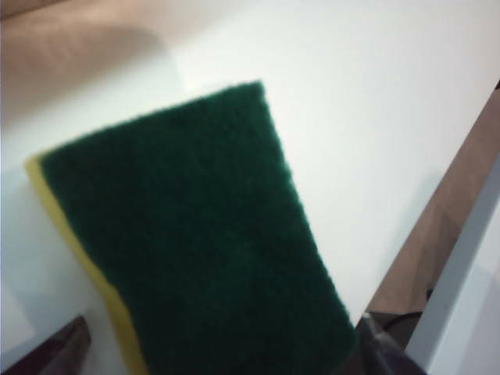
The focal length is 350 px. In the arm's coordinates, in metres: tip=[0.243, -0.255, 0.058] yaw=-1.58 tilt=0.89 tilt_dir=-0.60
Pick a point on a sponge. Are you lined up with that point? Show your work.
Sponge: at (195, 233)
Spot straight below the gripper: (180, 315)
Gap right in the image ≈ 0.004 m
Gap up in the image ≈ 0.027 m
Image right, in the arm's axes = (cos(yaw), sin(yaw)) = (cos(-1.58), sin(-1.58)) = (-0.009, -1.000)
Image up, in the arm's axes = (-sin(yaw), cos(yaw)) = (1.000, -0.009)
Move = gap right × image right + gap up × image up = 0.004 × (-0.009, -1.000) + 0.027 × (1.000, -0.009) = (0.027, -0.004) m
Target = tip + move = (0.243, -0.255) + (0.027, -0.004) = (0.270, -0.259) m
Length of the move = √(0.027² + (-0.004)²) = 0.027 m
Lined up (within 0.02 m)? 0.027 ≥ 0.02, so no
